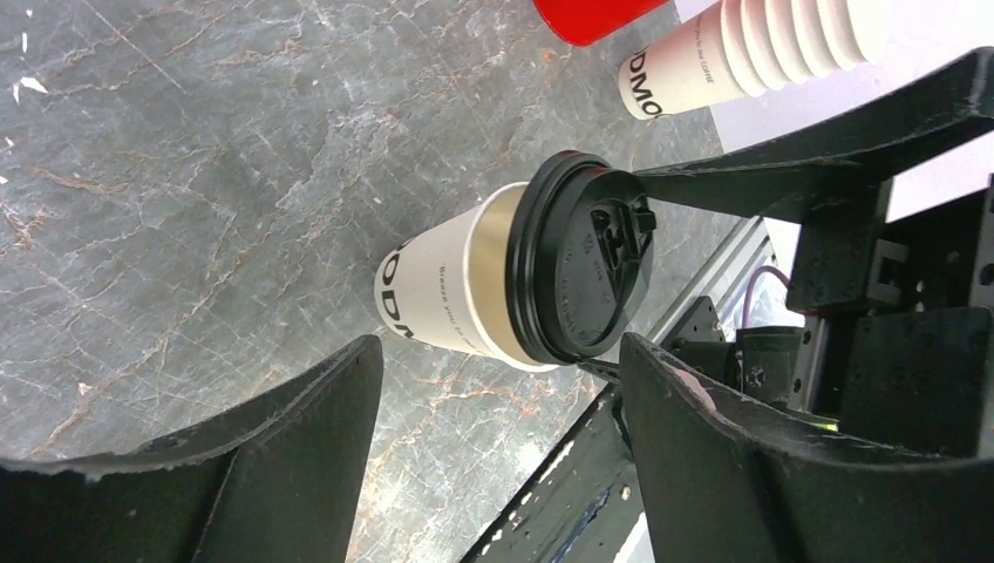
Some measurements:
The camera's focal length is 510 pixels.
Projected onto the approach axis, the distance from the fingertips to the black lid comes to 6 cm.
Lining my fingers up with the black lid takes a sideways move of 3 cm to the right.
